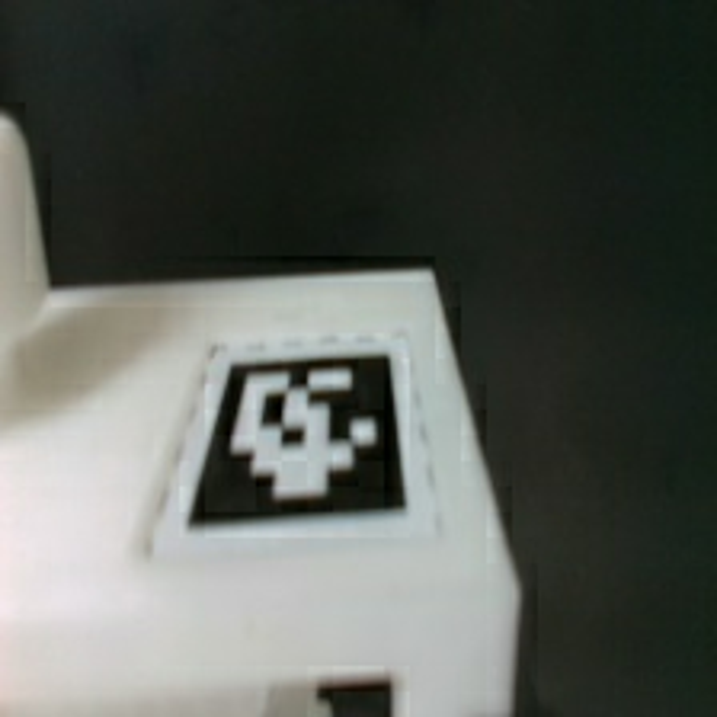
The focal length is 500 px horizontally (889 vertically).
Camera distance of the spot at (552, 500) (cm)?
15.0 centimetres
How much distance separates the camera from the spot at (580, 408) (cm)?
14.4 centimetres
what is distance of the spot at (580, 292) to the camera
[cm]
13.6 centimetres
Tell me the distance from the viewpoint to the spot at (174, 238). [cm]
12.8 centimetres
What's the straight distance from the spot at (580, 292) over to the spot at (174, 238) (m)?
0.107 metres
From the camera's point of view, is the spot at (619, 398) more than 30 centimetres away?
no
